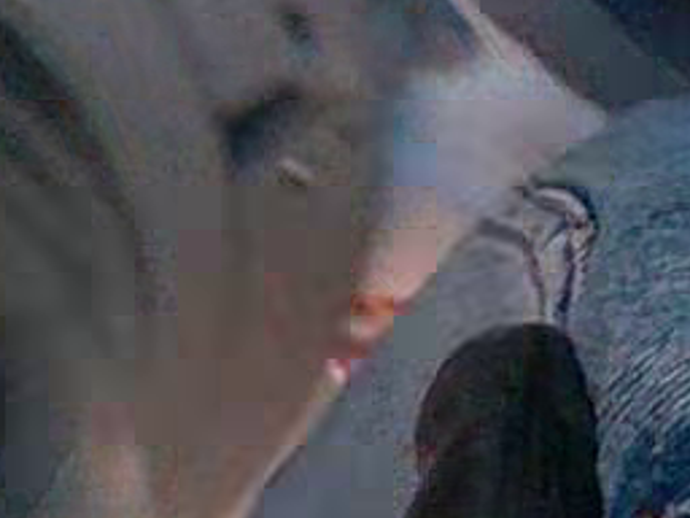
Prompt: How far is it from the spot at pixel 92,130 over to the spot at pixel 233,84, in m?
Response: Straight line: 0.033 m.

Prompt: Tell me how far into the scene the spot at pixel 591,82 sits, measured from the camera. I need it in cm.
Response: Looks like 29.8 cm.

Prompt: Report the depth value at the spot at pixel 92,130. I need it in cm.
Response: About 24.6 cm from the camera.

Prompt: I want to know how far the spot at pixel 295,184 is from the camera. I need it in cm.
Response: It's about 28.7 cm away.

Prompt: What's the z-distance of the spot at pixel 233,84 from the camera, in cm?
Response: 25.8 cm.

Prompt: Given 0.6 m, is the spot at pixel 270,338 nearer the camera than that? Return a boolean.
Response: True

